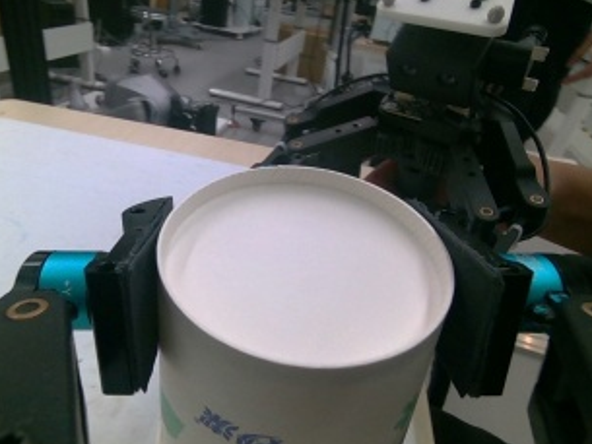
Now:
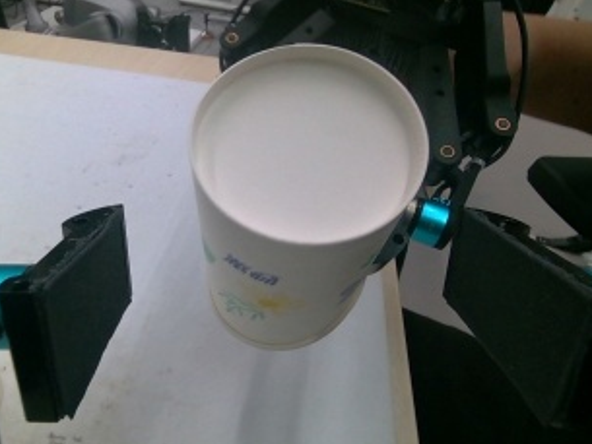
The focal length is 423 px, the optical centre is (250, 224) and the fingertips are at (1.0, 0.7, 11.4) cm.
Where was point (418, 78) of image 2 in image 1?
[451, 165]
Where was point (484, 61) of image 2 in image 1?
[509, 156]
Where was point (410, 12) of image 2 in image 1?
[439, 121]
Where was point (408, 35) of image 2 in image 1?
[438, 138]
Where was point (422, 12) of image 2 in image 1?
[448, 122]
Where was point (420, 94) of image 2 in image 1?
[455, 176]
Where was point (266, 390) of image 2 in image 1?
out of view
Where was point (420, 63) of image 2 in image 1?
[451, 155]
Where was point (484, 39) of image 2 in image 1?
[506, 143]
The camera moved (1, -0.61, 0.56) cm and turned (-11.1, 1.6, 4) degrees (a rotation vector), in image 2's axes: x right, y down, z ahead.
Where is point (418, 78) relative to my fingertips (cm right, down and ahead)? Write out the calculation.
Match in image 1: (451, 165)
Lens distortion: small
Without the rotation = (451, 165) rotated by (11.1, -1.6, -4) degrees = (439, 65)
Disparity in x = 439 − 418 = 21 px
Pixels from centre = 439 − 250 = 189 px
Depth = (focal length × move right − pixels from centre × move ahead) ÷ disparity = (423 × 1 − 189 × 0.56) ÷ 21 = (423 − 105.84) ÷ 21 = 317.16 ÷ 21 = 15.1 cm
Right of the camera = (x − centre x) × depth ÷ focal length = (418 − 250) × 15.1 ÷ 423 = 6.0 cm
Down from the camera = (y − centre y) × depth ÷ focal length = (78 − 224) × 15.1 ÷ 423 = -5.2 cm
Offset = (right, down, depth) − fingertips = (6.0, -5.2, 15.1) − (1.0, 0.7, 11.4) = (5.0, -5.9, 3.7) cm
Would closing now pinch that exact spot? no
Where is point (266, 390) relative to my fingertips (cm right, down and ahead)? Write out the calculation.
Match in image 1: out of view, so can't triangulate
Estimated depth ≈ 22.4 cm
Right of the camera = (x − centre x) × depth ÷ focal length = (266 − 250) × 22.4 ÷ 423 = 0.8 cm
Down from the camera = (y − centre y) × depth ÷ focal length = (390 − 224) × 22.4 ÷ 423 = 8.8 cm
Offset = (right, down, depth) − fingertips = (0.8, 8.8, 22.4) − (1.0, 0.7, 11.4) = (-0.2, 8.1, 11.0) cm
Would closing now pinch that exact spot? no
